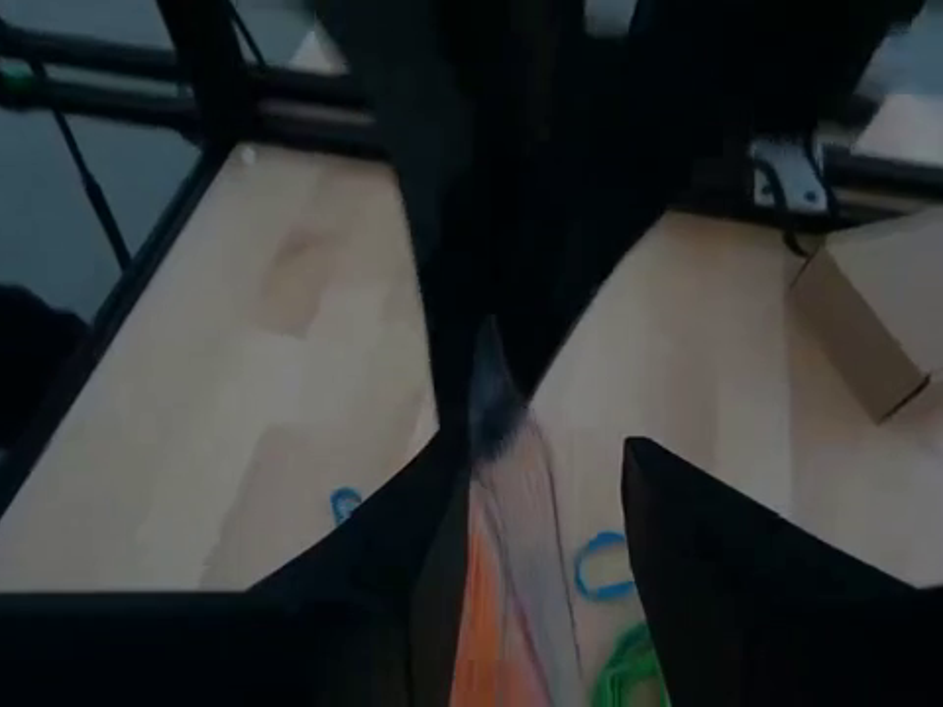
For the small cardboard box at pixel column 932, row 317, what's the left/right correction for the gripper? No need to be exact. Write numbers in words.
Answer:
Right: ten inches
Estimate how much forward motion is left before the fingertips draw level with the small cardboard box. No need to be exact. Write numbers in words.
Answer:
Ten inches
